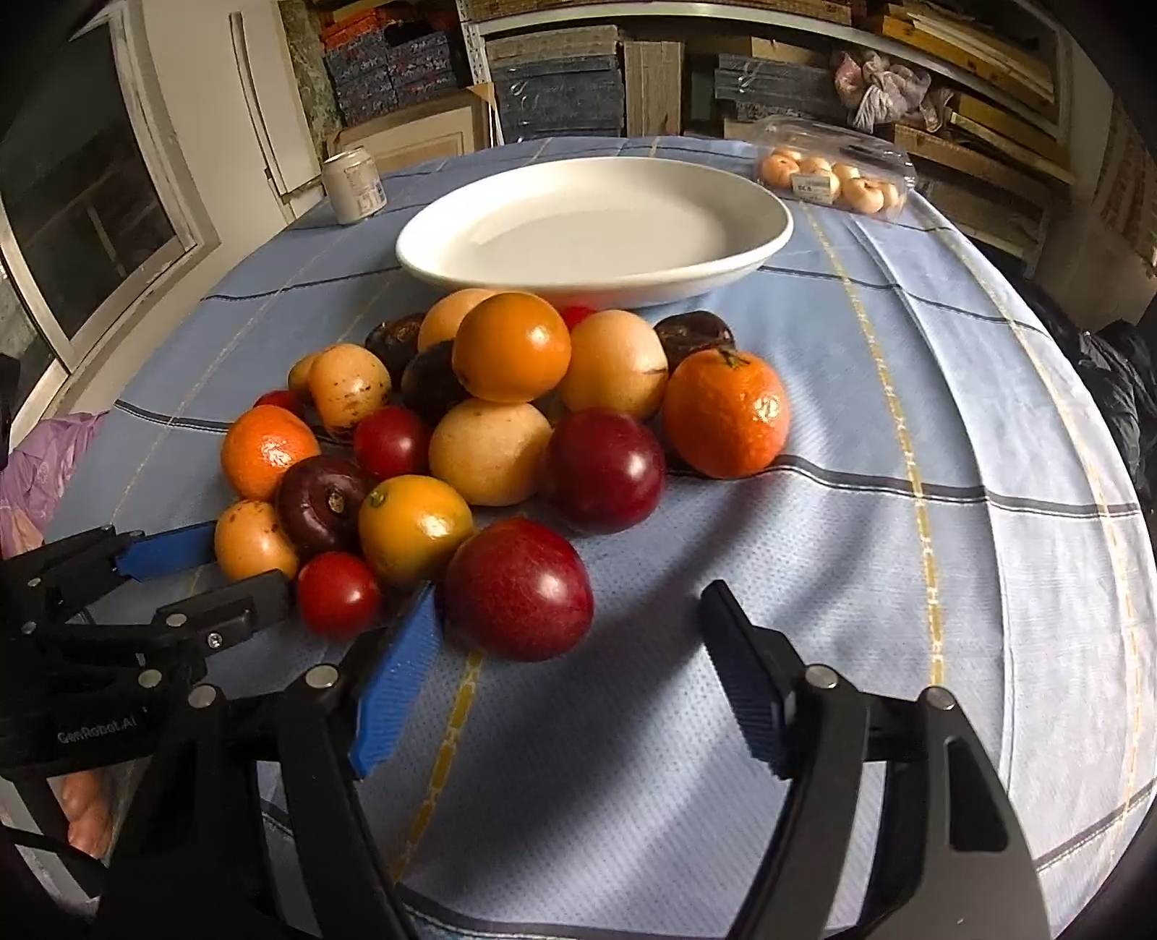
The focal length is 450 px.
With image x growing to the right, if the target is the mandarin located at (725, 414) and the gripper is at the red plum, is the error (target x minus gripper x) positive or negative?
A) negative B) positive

B

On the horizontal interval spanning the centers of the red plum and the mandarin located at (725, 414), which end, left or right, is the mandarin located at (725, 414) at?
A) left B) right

B

